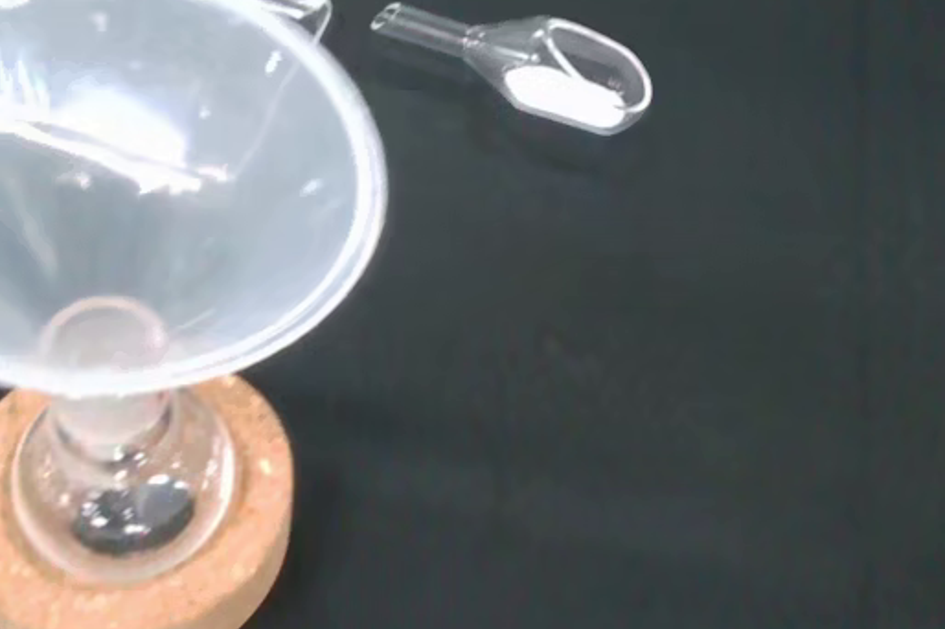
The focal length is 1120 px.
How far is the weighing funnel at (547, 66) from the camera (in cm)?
43.1
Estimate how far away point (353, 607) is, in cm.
30.7
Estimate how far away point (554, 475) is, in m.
0.344
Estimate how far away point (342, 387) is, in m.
0.344
